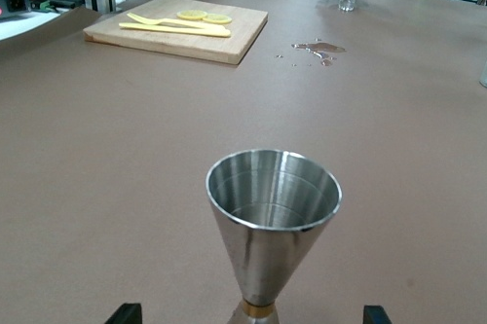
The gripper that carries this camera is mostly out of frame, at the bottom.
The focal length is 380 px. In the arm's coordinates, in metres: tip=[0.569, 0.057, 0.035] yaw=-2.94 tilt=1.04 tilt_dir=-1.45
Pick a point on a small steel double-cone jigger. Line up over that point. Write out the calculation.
Small steel double-cone jigger: at (273, 198)
Spot straight below the gripper: (254, 311)
Error right in the image ≈ 0.004 m
Error up in the image ≈ 0.023 m
Image right, in the arm's axes = (cos(yaw), sin(yaw)) = (cos(-2.94), sin(-2.94)) = (-0.980, -0.200)
Image up, in the arm's axes = (-sin(yaw), cos(yaw)) = (0.200, -0.980)
Move = error right × image right + error up × image up = 0.004 × (-0.980, -0.200) + 0.023 × (0.200, -0.980) = (0.001, -0.023) m
Target = tip + move = (0.569, 0.057) + (0.001, -0.023) = (0.570, 0.034) m
Length of the move = √(0.001² + (-0.023)²) = 0.023 m
Lined up already (within 0.02 m)? 0.023 ≥ 0.02, so no
